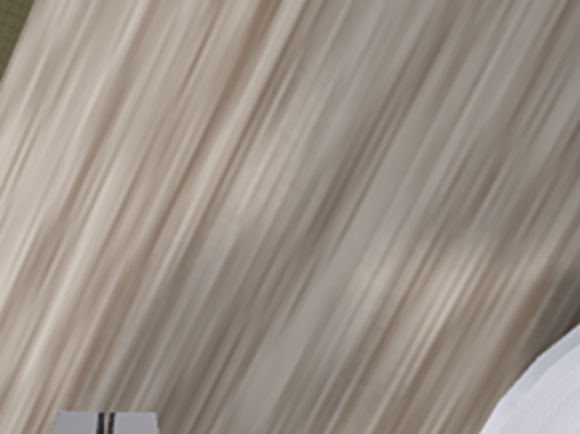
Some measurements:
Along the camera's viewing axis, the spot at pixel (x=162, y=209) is 21.4cm out.
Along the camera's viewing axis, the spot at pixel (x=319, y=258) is 21.2cm out.
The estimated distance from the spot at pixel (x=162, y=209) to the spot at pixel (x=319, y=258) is 4.4cm.
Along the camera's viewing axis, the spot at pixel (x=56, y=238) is 21.4cm out.
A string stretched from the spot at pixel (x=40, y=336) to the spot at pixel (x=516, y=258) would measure 12.6cm.
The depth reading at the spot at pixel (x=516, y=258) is 21.1cm.
